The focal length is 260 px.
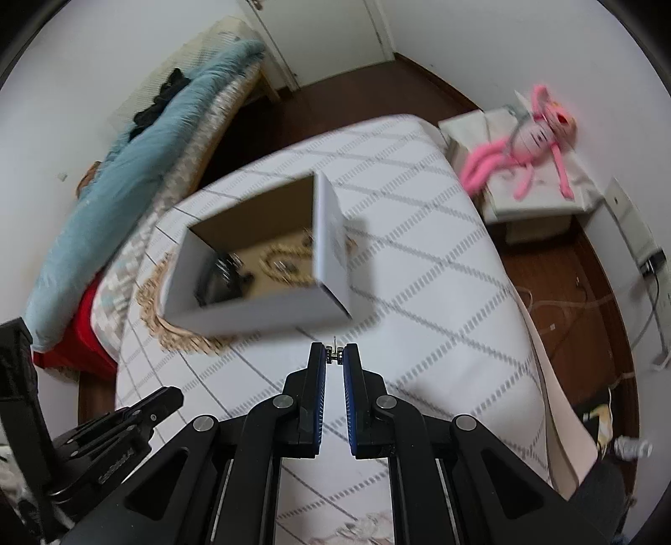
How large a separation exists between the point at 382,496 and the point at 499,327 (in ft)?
0.534

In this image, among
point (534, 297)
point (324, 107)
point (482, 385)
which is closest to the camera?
point (482, 385)

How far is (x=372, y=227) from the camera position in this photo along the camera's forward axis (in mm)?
261

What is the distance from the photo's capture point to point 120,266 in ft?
1.426

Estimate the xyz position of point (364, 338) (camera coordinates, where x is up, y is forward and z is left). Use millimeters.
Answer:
(-45, 214, -26)

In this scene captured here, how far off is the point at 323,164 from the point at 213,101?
98.7 centimetres

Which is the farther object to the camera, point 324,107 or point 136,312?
point 324,107

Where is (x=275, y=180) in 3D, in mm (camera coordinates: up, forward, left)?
(157, 361, 87)

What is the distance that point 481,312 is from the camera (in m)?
0.185

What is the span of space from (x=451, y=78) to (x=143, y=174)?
140.6 centimetres

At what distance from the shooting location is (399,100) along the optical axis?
3.766ft

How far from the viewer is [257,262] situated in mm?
294

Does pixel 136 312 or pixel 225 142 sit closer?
pixel 136 312

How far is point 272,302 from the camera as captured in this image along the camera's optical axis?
187 millimetres

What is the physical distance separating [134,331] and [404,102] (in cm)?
151.7

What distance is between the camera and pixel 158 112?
975 mm

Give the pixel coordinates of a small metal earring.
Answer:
(334,355)

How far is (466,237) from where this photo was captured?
21.7 cm
